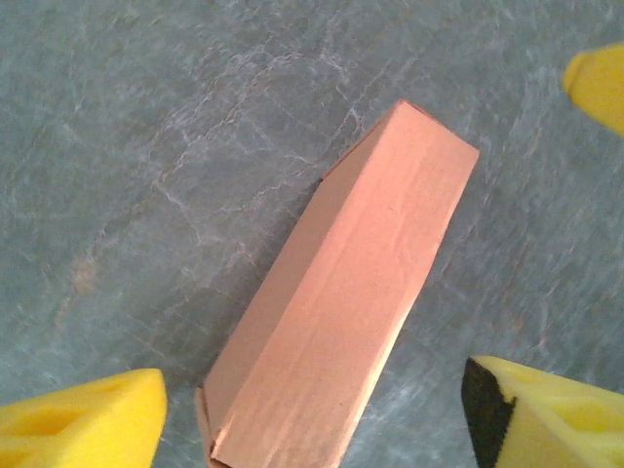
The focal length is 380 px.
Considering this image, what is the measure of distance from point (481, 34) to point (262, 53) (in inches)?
7.66

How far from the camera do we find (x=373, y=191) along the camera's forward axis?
14.4 cm

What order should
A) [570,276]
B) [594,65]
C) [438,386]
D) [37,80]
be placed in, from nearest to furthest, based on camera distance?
[594,65] < [37,80] < [438,386] < [570,276]

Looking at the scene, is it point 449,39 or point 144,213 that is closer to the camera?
point 144,213

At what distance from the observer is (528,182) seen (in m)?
0.308

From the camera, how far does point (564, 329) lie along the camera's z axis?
11.53 inches

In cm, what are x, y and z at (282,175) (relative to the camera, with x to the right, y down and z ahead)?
(-1.6, -3.8, 24.5)

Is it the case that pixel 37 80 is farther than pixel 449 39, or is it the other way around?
pixel 449 39

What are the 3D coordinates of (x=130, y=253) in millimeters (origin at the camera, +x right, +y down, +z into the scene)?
(-97, 10, 209)

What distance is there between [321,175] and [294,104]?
0.052m

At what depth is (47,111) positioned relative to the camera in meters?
0.209

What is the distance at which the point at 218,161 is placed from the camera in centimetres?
23.3

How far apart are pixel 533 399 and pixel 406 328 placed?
0.625 ft

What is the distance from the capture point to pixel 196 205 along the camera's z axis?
22.5cm

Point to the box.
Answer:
(342, 322)

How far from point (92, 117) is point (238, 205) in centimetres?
9.5

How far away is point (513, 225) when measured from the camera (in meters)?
0.295

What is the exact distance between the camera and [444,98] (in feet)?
0.972
